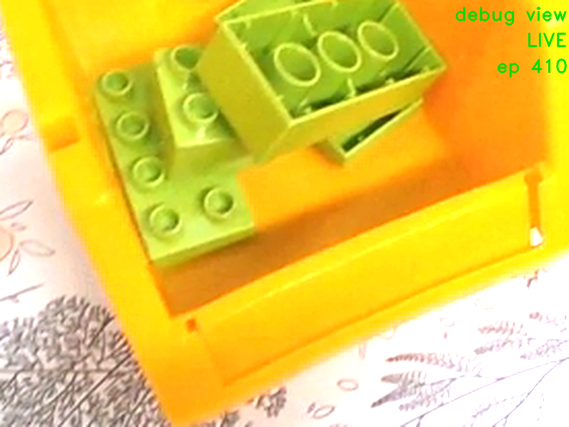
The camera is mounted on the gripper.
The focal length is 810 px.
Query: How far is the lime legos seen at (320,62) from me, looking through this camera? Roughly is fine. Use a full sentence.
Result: The range from the camera to the lime legos seen at (320,62) is 211 mm.
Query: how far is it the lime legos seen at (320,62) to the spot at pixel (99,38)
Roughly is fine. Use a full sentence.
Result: The spot at pixel (99,38) lies at a distance from the lime legos seen at (320,62) of about 91 mm.
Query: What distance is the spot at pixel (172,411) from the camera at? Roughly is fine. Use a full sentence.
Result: The distance between the lens and the spot at pixel (172,411) is 188 mm.
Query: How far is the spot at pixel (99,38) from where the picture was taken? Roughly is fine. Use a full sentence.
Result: The image puts the spot at pixel (99,38) at a depth of 266 mm.
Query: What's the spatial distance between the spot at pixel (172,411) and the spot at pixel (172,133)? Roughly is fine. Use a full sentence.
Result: The segment joining the spot at pixel (172,411) and the spot at pixel (172,133) has a length of 73 mm.
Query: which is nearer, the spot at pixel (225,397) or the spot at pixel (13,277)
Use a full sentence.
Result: Of the spot at pixel (225,397) and the spot at pixel (13,277), the shallower in depth is the spot at pixel (225,397).
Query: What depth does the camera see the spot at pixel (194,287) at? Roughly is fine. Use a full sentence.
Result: The depth of the spot at pixel (194,287) is 233 mm.
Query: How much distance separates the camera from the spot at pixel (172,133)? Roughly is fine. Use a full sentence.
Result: The spot at pixel (172,133) lies at roughly 215 mm from the camera.
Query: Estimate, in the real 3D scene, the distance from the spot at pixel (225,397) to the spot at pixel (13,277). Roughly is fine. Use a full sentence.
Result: The real-world distance between the spot at pixel (225,397) and the spot at pixel (13,277) is approximately 82 mm.
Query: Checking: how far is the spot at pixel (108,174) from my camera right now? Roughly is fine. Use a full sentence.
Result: Measured from the camera, the spot at pixel (108,174) is 166 mm away.
